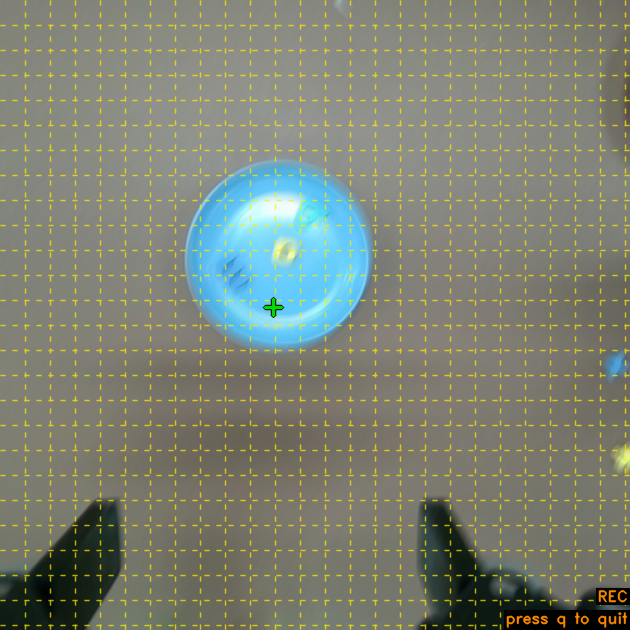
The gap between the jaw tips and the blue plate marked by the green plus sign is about 16.3 inches.
